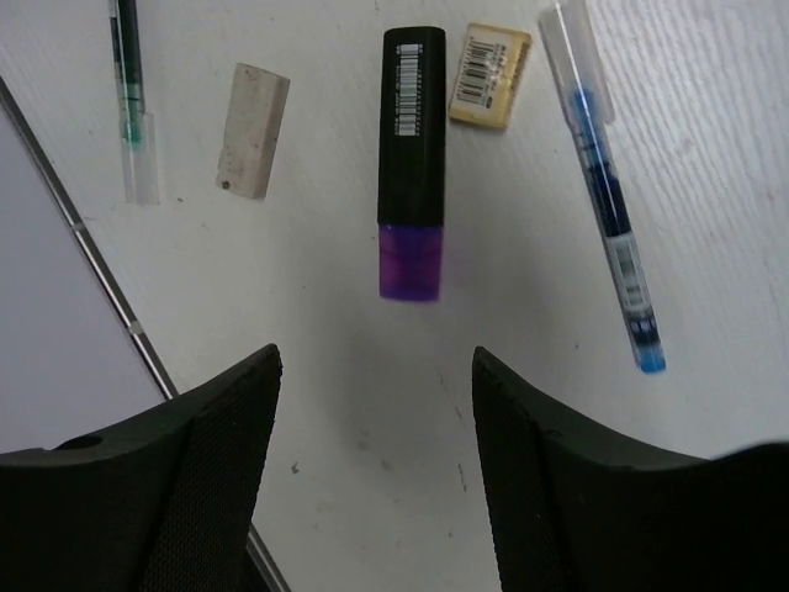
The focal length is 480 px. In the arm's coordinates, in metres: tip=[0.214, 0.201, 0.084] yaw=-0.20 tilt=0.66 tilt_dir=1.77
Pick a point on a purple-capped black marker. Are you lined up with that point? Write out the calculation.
Purple-capped black marker: pixel (409, 162)
Going straight down, the gripper lands at: (422, 304)
Offset right in the image ≈ -0.004 m
Offset up in the image ≈ 0.057 m
Image right, in the arm's axes = (cos(yaw), sin(yaw)) = (cos(-0.20), sin(-0.20)) = (0.980, -0.199)
Image up, in the arm's axes = (-sin(yaw), cos(yaw)) = (0.199, 0.980)
Move = offset right × image right + offset up × image up = -0.004 × (0.980, -0.199) + 0.057 × (0.199, 0.980) = (0.007, 0.057) m
Goal = tip + move = (0.214, 0.201) + (0.007, 0.057) = (0.221, 0.258) m
Length of the move = √(0.007² + 0.057²) = 0.057 m
Lined up (within 0.02 m)? 0.057 ≥ 0.02, so no
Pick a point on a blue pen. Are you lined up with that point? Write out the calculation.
Blue pen: pixel (610, 199)
Going straight down, the gripper lands at: (422, 304)
Offset right in the image ≈ 0.069 m
Offset up in the image ≈ 0.046 m
Image right, in the arm's axes = (cos(yaw), sin(yaw)) = (cos(-0.20), sin(-0.20)) = (0.980, -0.199)
Image up, in the arm's axes = (-sin(yaw), cos(yaw)) = (0.199, 0.980)
Move = offset right × image right + offset up × image up = 0.069 × (0.980, -0.199) + 0.046 × (0.199, 0.980) = (0.077, 0.031) m
Goal = tip + move = (0.214, 0.201) + (0.077, 0.031) = (0.291, 0.232) m
Length of the move = √(0.077² + 0.031²) = 0.083 m
Lined up (within 0.02 m)? 0.083 ≥ 0.02, so no
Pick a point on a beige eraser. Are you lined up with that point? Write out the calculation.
Beige eraser: pixel (490, 77)
Going straight down, the gripper lands at: (422, 304)
Offset right in the image ≈ 0.024 m
Offset up in the image ≈ 0.087 m
Image right, in the arm's axes = (cos(yaw), sin(yaw)) = (cos(-0.20), sin(-0.20)) = (0.980, -0.199)
Image up, in the arm's axes = (-sin(yaw), cos(yaw)) = (0.199, 0.980)
Move = offset right × image right + offset up × image up = 0.024 × (0.980, -0.199) + 0.087 × (0.199, 0.980) = (0.041, 0.080) m
Goal = tip + move = (0.214, 0.201) + (0.041, 0.080) = (0.255, 0.281) m
Length of the move = √(0.041² + 0.080²) = 0.090 m
Lined up (within 0.02 m)? 0.090 ≥ 0.02, so no
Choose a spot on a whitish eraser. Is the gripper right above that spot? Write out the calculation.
Whitish eraser: pixel (253, 148)
Going straight down, the gripper lands at: (422, 304)
Offset right in the image ≈ -0.076 m
Offset up in the image ≈ 0.063 m
Image right, in the arm's axes = (cos(yaw), sin(yaw)) = (cos(-0.20), sin(-0.20)) = (0.980, -0.199)
Image up, in the arm's axes = (-sin(yaw), cos(yaw)) = (0.199, 0.980)
Move = offset right × image right + offset up × image up = -0.076 × (0.980, -0.199) + 0.063 × (0.199, 0.980) = (-0.062, 0.077) m
Goal = tip + move = (0.214, 0.201) + (-0.062, 0.077) = (0.152, 0.278) m
Length of the move = √((-0.062)² + 0.077²) = 0.099 m
Lined up (within 0.02 m)? 0.099 ≥ 0.02, so no
